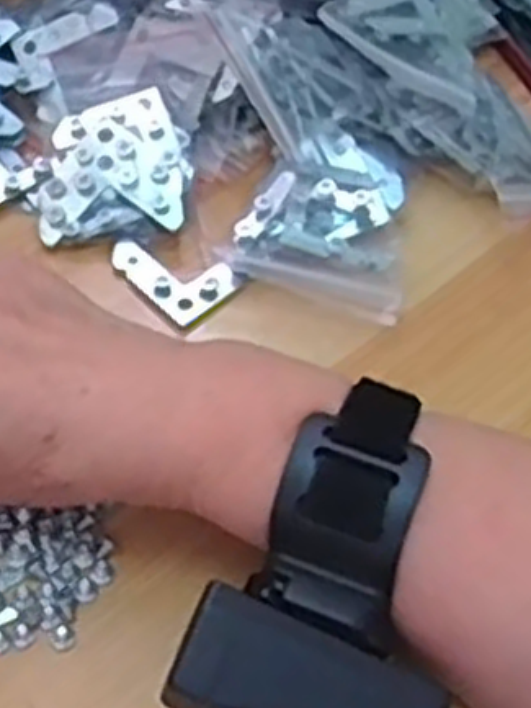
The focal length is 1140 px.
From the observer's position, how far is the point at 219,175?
0.456 meters

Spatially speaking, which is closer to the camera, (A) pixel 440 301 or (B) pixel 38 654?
(B) pixel 38 654

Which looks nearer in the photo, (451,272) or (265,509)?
(265,509)

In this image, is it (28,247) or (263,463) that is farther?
(28,247)

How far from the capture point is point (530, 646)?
0.304 meters

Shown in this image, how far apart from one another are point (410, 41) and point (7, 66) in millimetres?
167

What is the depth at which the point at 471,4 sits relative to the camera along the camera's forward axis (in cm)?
50.1

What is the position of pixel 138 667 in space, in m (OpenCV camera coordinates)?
(-0.038, 0.092, 0.341)

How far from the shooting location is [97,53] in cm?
46.8

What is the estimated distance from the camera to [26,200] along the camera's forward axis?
1.441 feet

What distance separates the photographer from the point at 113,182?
43.1cm

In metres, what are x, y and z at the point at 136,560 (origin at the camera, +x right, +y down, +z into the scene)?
(-0.040, 0.064, 0.357)

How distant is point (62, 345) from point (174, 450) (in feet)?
0.148

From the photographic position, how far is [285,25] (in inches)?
17.79

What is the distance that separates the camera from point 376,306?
415mm

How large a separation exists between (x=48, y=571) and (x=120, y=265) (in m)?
0.126

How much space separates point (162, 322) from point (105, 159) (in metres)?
0.072

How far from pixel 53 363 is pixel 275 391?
0.207 feet

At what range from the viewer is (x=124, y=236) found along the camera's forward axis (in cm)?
43.1

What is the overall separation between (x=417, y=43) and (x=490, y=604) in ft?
0.807

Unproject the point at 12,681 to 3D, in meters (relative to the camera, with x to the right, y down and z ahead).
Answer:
(-0.074, 0.095, 0.335)
